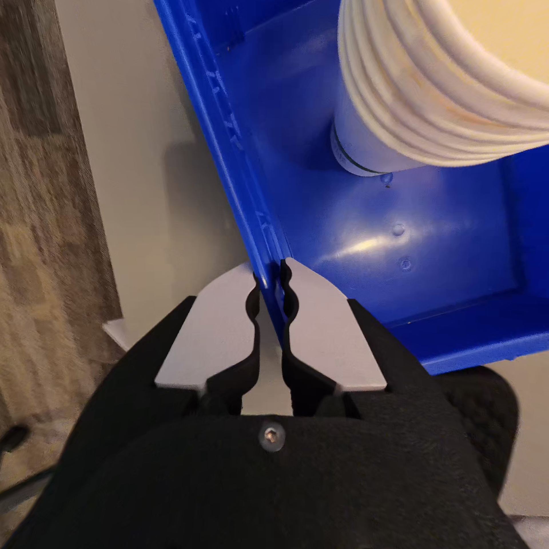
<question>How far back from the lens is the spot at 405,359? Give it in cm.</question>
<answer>Approx. 7.1 cm</answer>
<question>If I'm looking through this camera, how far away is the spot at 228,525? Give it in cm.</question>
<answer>Approx. 3.8 cm</answer>
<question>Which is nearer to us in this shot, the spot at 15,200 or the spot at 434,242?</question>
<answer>The spot at 434,242</answer>
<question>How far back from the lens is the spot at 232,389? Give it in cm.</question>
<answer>Approx. 7.0 cm</answer>
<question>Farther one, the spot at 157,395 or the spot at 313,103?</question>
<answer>The spot at 313,103</answer>
